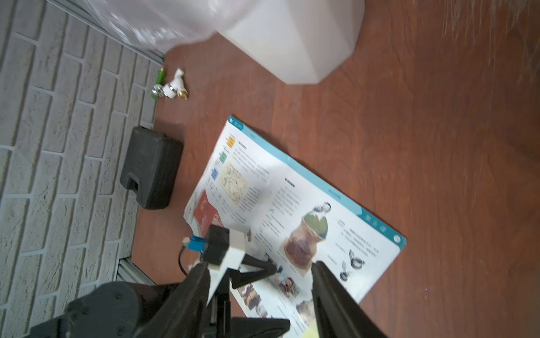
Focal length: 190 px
Vertical fingertip aim correction toward the white plastic-lined bin seen at (306, 43) (wrist cam): up
hand lateral shift for the white plastic-lined bin seen at (306, 43): 0.05 m to the right
the open illustrated paper book seen at (292, 204) fingertip range: 0.23 m
end effector advance needed to reach the white plastic-lined bin seen at (306, 43): 0.20 m
